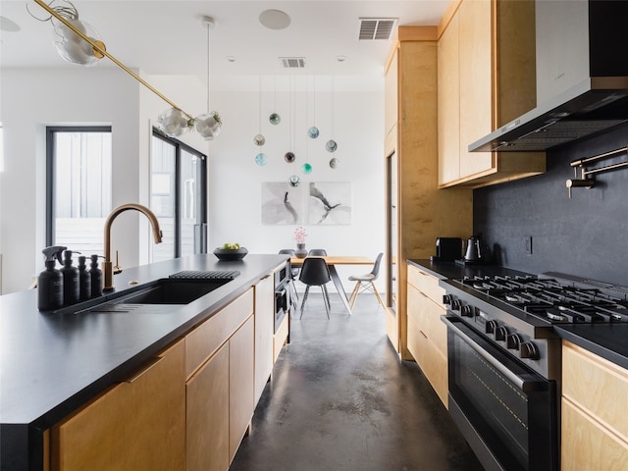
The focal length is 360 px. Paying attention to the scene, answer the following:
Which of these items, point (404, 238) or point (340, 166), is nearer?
point (404, 238)

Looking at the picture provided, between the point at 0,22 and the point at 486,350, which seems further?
the point at 0,22

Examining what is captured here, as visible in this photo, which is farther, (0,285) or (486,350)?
(0,285)

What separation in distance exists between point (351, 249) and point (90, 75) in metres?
4.42

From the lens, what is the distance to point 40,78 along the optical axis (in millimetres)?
3982

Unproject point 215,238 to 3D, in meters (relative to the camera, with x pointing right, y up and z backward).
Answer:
(-1.75, -0.06, -6.35)

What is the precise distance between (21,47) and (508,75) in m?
4.35

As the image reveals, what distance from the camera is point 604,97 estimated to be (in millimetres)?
1194

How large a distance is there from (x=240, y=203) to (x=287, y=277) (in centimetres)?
317

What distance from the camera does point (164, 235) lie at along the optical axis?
4934 millimetres

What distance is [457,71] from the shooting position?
247cm

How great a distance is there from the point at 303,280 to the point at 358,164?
8.59 feet

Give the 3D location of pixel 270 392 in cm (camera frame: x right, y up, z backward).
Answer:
(-31, -110, -249)

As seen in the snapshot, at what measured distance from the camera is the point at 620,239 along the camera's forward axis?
1.51m

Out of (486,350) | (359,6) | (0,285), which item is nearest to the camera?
(486,350)

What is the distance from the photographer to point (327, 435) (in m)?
1.99

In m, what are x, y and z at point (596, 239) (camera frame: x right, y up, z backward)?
(1.31, -0.02, -1.65)

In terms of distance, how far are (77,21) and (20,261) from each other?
11.6ft

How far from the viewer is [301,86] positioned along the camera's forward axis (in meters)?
6.11

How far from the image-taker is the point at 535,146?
6.13 ft

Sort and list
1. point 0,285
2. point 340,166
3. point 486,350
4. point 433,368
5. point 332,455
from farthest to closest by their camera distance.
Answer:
point 340,166
point 0,285
point 433,368
point 332,455
point 486,350

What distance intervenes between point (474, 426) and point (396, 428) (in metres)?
0.61

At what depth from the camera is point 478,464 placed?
1.73 meters
